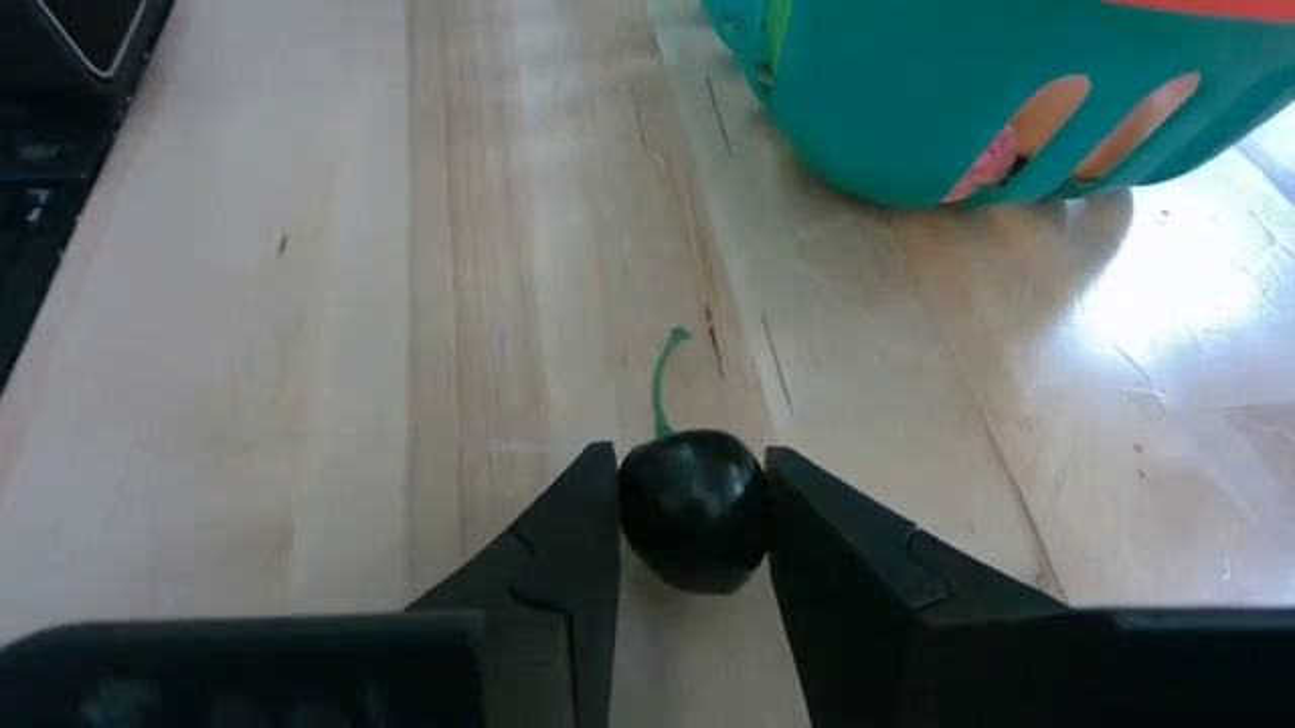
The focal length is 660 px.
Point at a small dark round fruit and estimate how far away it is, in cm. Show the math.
Location: (695, 488)
Opposite edges: (693, 431), (693, 591)
Size in the image = 591 - 431 = 160 px
Real size ≈ 2.4 cm
Distance from the camera = focal length · real size / size in the image = 660 · 2.4 / 160 = 9.9 cm
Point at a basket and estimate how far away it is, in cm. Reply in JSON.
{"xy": [893, 79], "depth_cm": 13.3}
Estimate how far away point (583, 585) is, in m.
0.066
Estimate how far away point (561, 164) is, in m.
0.168
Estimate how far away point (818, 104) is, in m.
0.149
